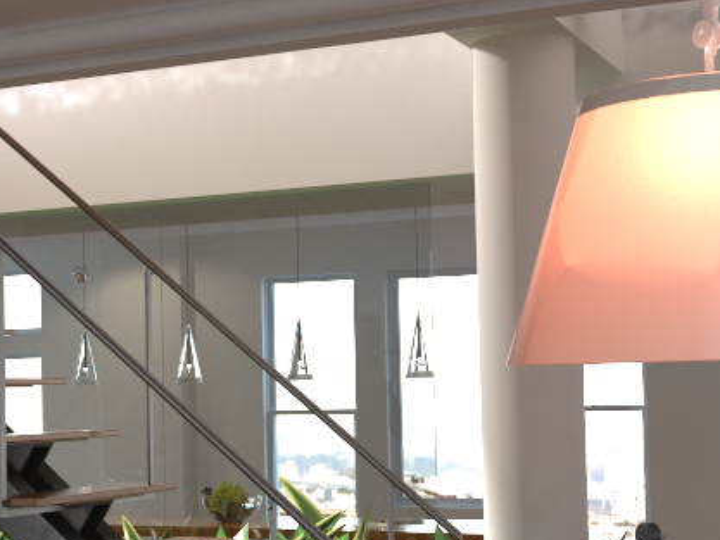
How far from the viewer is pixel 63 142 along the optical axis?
21.2ft

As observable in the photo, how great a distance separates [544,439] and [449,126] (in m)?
1.50

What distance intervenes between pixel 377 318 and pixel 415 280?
0.22 m

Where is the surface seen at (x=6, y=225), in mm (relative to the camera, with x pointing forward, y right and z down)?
(6737, -1576, -201)

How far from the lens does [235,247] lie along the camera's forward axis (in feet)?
20.7

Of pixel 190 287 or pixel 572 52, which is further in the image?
pixel 190 287

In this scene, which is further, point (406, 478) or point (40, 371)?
point (40, 371)

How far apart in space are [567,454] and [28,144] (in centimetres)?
293

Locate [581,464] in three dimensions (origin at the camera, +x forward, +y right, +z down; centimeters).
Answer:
(484, 69, 61)

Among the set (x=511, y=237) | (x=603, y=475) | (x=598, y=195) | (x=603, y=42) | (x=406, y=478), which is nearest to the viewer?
(x=598, y=195)

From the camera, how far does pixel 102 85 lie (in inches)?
253

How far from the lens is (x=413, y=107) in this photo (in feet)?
19.3

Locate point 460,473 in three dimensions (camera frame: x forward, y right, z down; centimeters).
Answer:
(1075, 70, 143)

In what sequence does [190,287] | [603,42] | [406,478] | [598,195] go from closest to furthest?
[598,195] < [603,42] < [406,478] < [190,287]

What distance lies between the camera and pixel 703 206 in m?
1.24

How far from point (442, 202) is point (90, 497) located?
9.24 ft

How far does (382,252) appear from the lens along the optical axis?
6050mm

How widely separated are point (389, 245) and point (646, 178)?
15.7ft

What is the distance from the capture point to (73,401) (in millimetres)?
6543

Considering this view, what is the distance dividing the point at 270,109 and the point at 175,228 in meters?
0.69

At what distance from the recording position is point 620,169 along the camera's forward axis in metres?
1.29

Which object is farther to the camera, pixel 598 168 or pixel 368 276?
pixel 368 276

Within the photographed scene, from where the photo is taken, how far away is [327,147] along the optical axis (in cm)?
601
